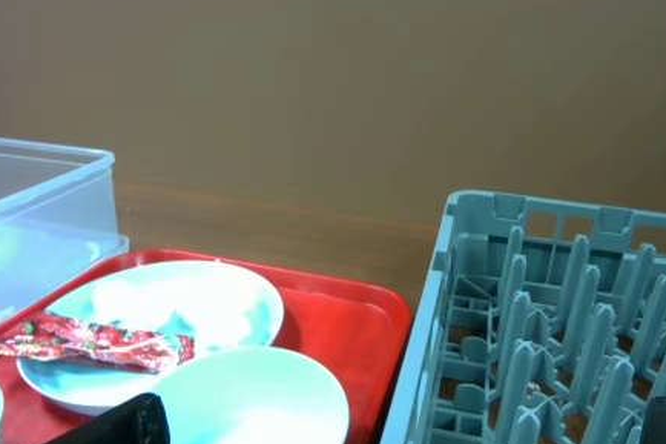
Which way, and how far, should the hand shift sideways to be centered on the small red printed snack wrapper (cm)? Write numbers in words.
Twenty-six centimetres left

remaining gripper advance to the small red printed snack wrapper (cm)? Write numbers in words.
Twenty-two centimetres

